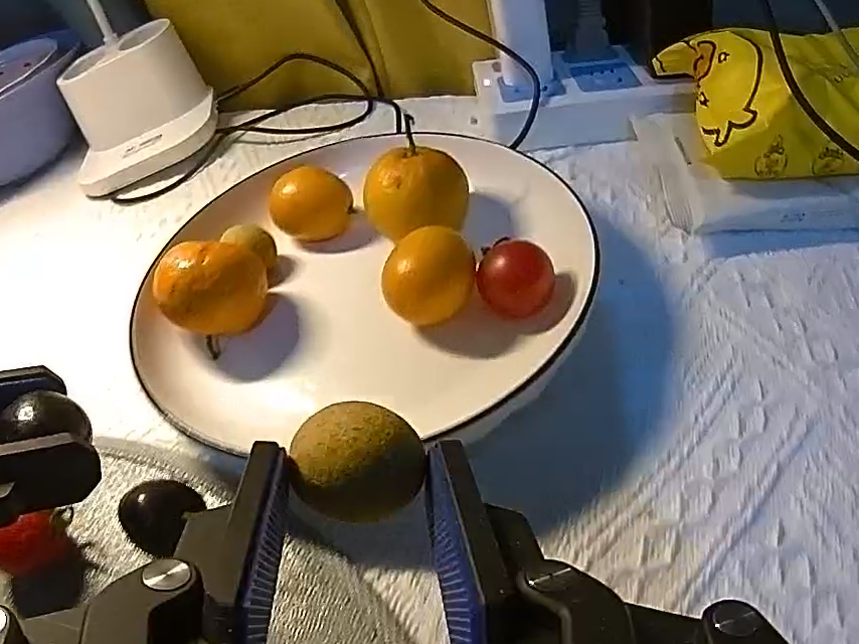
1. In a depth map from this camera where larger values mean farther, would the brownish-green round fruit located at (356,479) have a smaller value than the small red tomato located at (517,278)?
Yes.
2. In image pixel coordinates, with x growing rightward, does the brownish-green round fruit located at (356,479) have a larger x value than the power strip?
No.
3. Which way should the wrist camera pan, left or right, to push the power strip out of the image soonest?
Left.
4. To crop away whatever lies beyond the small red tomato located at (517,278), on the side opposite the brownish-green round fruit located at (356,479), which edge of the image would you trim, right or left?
Right.
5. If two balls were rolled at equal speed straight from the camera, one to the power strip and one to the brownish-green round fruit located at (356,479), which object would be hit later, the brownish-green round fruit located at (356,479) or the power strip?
The power strip.
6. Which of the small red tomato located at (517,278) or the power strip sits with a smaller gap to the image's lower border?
The small red tomato.
